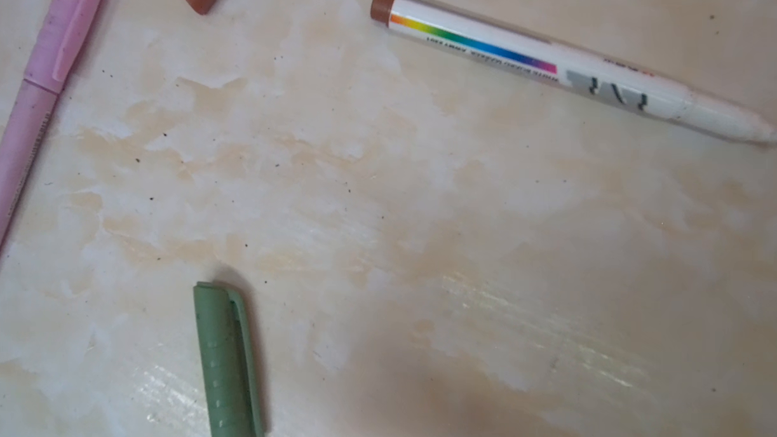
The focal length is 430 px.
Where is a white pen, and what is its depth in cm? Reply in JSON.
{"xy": [551, 61], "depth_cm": 13.3}
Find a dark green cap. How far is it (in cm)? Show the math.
Pixel: (229, 373)
Endpoints: (203, 376), (257, 369)
Span in pixels = √((257 - 203)² + (376 - 369)²) = 54 px
True span ≈ 1.8 cm
Depth = focal length · true span / span in pixels = 430 · 1.8 / 54 = 14.3 cm
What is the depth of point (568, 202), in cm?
13.8
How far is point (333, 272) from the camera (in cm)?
15.0
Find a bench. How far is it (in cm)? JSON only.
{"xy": [385, 260], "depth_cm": 14.7}
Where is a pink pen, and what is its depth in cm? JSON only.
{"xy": [23, 128], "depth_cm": 16.4}
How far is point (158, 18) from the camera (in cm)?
16.8
